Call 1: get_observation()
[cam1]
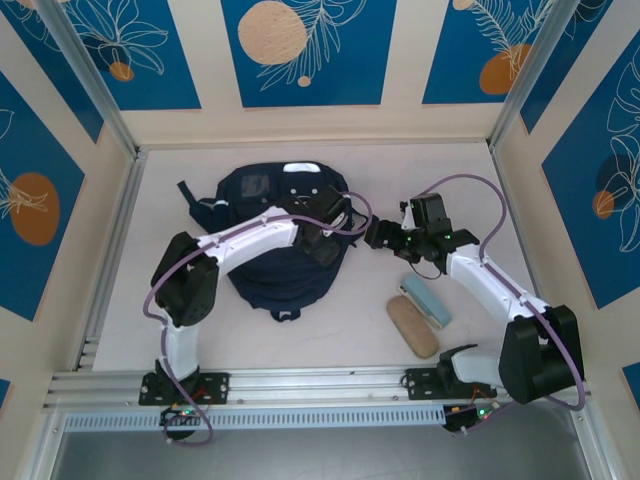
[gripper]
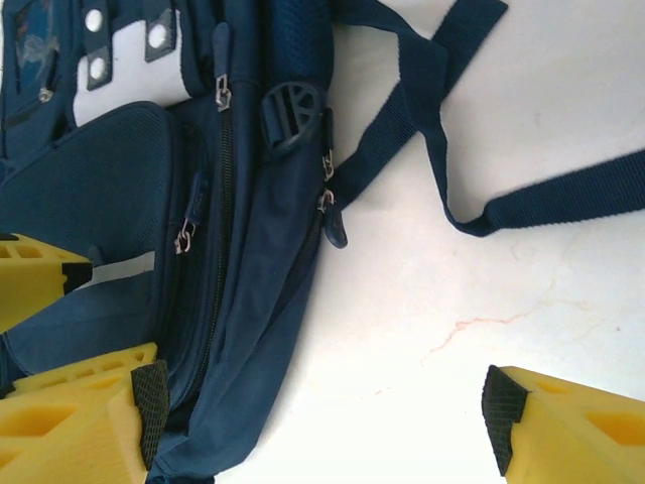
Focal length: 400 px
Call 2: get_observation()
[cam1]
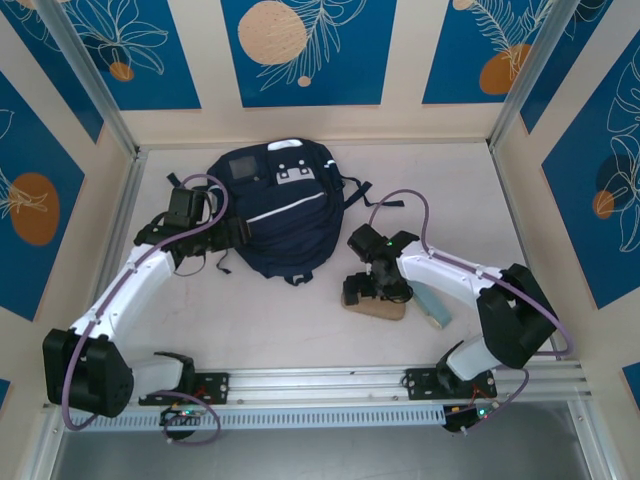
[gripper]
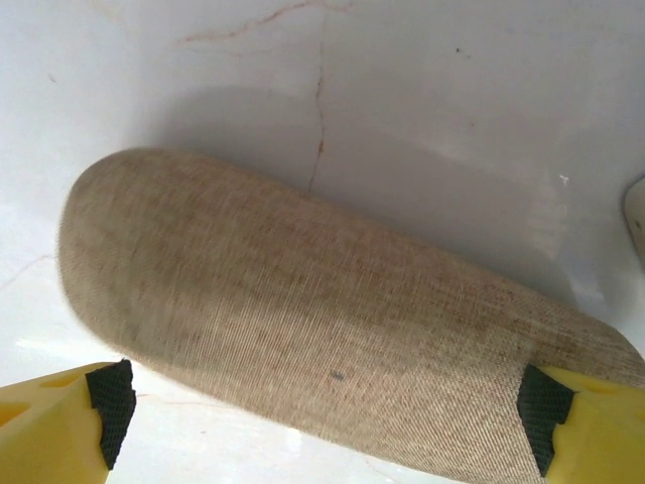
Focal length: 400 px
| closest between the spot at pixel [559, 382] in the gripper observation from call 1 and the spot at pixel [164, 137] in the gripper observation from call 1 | the spot at pixel [559, 382] in the gripper observation from call 1 |
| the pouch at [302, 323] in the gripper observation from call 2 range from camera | 10 cm |
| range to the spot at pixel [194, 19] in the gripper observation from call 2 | 10 cm |
